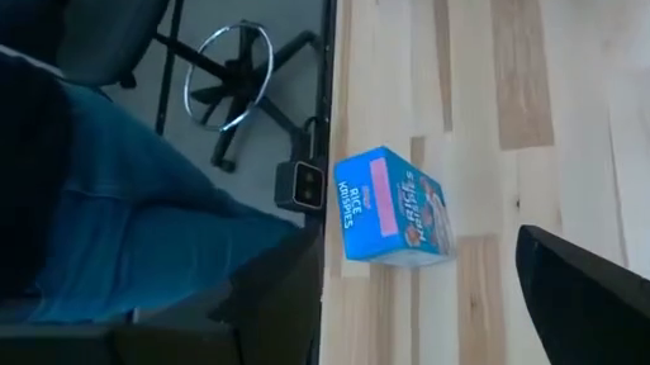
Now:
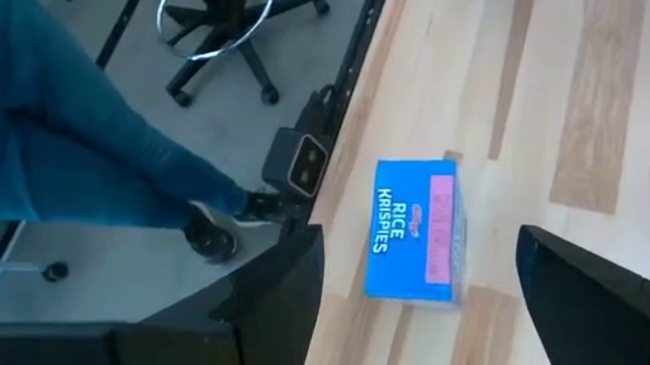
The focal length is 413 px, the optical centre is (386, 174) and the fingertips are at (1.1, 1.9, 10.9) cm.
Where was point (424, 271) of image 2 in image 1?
[380, 230]
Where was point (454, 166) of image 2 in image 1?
[386, 149]
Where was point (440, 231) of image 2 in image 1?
[383, 199]
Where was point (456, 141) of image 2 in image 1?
[417, 127]
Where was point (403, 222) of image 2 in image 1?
[359, 201]
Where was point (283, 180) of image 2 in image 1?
[291, 202]
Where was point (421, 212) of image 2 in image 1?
[368, 190]
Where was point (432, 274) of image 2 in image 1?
[385, 230]
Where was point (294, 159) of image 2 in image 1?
[294, 183]
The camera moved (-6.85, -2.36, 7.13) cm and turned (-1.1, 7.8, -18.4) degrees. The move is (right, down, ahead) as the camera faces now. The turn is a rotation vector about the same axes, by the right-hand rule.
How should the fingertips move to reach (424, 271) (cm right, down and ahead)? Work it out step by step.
Match in image 1: (380, 230)
Lens distortion: small
With the camera's turn undone = (380, 230) rotated by (1.1, -7.8, 18.4) degrees = (308, 209)
Disparity in x = 308 - 424 = -116 px
Pixels from centre = 308 - 386 = -78 px
Depth = (focal length × move right - pixels from centre × move ahead) / disparity = (413 × (-6.85) - (-78) × 7.13) / (-116) = (-2829.05 - (-556.14)) / (-116) = -2272.91 / (-116) = 19.6 cm
Right of the camera = (x - centre x) × depth / focal length = (424 - 386) × 19.6 / 413 = 1.8 cm
Down from the camera = (y - centre y) × depth / focal length = (271 - 174) × 19.6 / 413 = 4.6 cm
Offset = (right, down, depth) - fingertips = (1.8, 4.6, 19.6) - (1.1, 1.9, 10.9) = (0.7, 2.7, 8.7) cm
Would closing now pinch that exact spot? no
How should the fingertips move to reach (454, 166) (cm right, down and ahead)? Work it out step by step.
Match in image 1: (386, 149)
Lens distortion: small
With the camera's turn undone = (386, 149) rotated by (1.1, -7.8, 18.4) degrees = (340, 133)
Disparity in x = 340 - 454 = -114 px
Pixels from centre = 340 - 386 = -46 px
Depth = (focal length × move right - pixels from centre × move ahead) / disparity = (413 × (-6.85) - (-46) × 7.13) / (-114) = (-2829.05 - (-327.98)) / (-114) = -2501.07 / (-114) = 21.9 cm
Right of the camera = (x - centre x) × depth / focal length = (454 - 386) × 21.9 / 413 = 3.6 cm
Down from the camera = (y - centre y) × depth / focal length = (166 - 174) × 21.9 / 413 = -0.4 cm
Offset = (right, down, depth) - fingertips = (3.6, -0.4, 21.9) - (1.1, 1.9, 10.9) = (2.5, -2.3, 11.0) cm
Would closing now pinch that exact spot? no
